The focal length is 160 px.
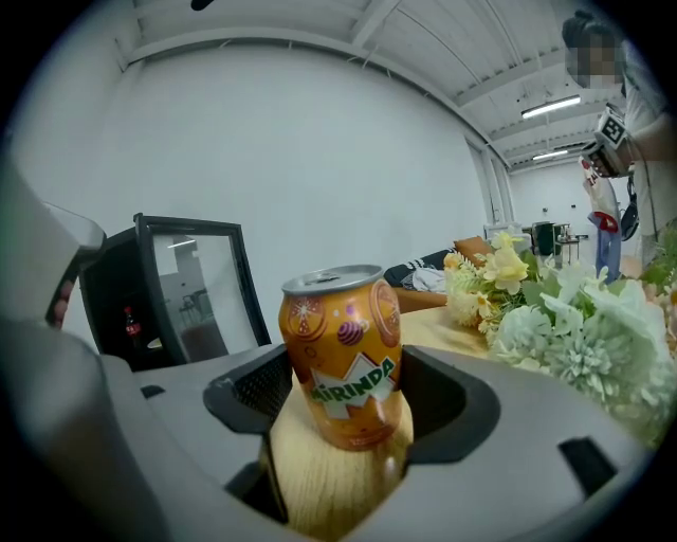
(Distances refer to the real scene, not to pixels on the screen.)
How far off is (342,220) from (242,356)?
2.904 ft

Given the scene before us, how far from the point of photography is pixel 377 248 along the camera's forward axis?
1.010 meters

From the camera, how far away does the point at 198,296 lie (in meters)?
0.434

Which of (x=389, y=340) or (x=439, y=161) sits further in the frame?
(x=439, y=161)

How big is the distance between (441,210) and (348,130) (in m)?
1.084

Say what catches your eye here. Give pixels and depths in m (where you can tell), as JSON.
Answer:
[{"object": "mirinda can", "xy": [342, 348], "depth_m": 0.074}, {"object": "flowers", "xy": [571, 328]}]

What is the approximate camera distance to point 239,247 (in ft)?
1.849

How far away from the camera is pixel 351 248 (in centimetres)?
92.8

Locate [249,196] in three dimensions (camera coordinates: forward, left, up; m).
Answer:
(0.679, 0.456, 0.353)

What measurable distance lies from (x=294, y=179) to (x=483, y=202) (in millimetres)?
2845

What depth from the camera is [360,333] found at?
0.241 feet

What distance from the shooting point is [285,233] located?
0.764 metres

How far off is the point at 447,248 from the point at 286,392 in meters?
1.675

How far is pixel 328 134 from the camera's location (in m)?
0.838

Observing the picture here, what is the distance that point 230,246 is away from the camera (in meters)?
0.547

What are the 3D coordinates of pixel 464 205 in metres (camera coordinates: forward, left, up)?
(1.592, -1.489, 0.762)

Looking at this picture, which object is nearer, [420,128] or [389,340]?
[389,340]

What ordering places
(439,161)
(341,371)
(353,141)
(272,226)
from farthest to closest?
(439,161)
(353,141)
(272,226)
(341,371)
